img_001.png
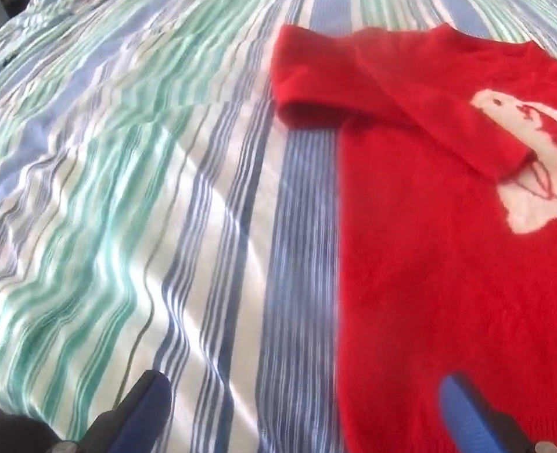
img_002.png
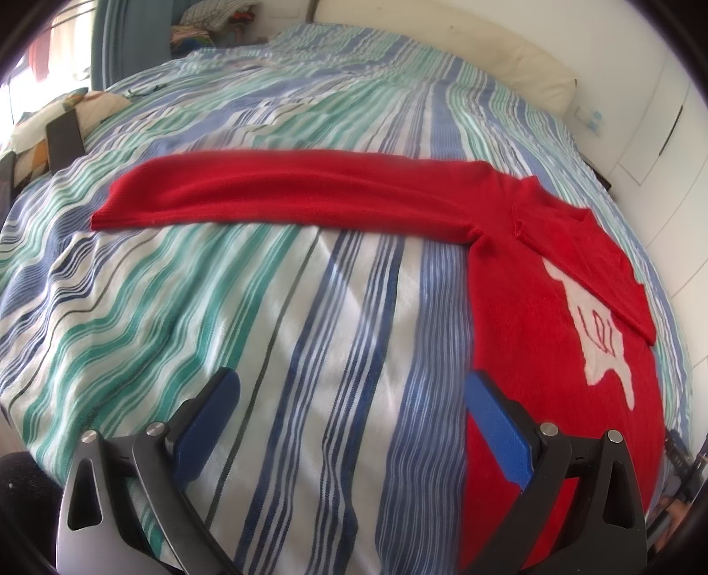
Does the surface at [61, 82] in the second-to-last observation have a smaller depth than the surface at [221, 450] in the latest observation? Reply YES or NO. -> NO
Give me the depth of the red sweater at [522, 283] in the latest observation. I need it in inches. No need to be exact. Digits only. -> 8
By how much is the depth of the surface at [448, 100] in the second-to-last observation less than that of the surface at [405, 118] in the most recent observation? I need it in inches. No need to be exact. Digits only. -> 4
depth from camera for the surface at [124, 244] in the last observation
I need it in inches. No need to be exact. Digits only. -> 5
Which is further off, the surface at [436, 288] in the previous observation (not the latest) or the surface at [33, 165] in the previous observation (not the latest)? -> surface at [33, 165] in the previous observation (not the latest)
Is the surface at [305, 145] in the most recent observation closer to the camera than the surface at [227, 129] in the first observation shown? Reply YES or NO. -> YES
